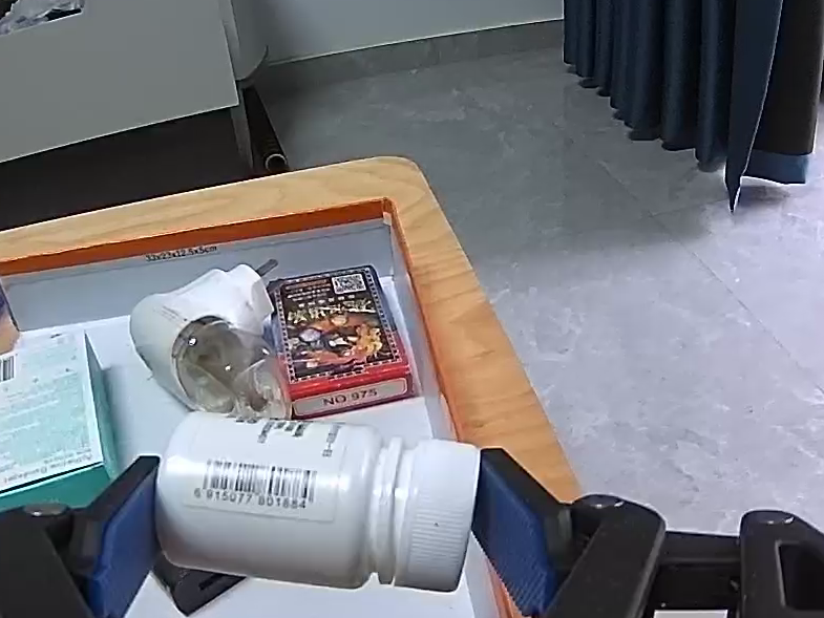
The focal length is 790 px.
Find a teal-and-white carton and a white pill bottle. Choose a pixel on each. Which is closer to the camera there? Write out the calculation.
Teal-and-white carton: at (35, 425), depth ≈ 32.4 cm
White pill bottle: at (313, 514), depth ≈ 11.7 cm
Comparison: 11.7 < 32.4
Answer: white pill bottle
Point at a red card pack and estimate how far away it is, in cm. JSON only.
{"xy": [339, 352], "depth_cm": 35.6}
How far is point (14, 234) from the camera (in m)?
0.549
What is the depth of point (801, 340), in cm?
85.2
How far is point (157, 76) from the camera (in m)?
1.157
